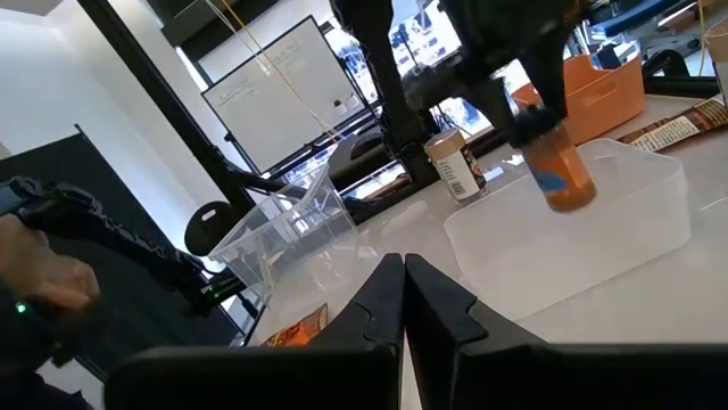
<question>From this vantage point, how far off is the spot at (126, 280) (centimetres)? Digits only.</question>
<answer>228.3</answer>
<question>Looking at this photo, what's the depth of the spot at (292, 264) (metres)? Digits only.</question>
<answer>0.616</answer>
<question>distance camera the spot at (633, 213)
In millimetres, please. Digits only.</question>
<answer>279</answer>
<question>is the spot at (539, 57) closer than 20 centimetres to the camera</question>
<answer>no</answer>
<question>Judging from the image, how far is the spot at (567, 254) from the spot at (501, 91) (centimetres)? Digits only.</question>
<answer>14.6</answer>
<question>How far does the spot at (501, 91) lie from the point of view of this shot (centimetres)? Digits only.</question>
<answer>31.8</answer>
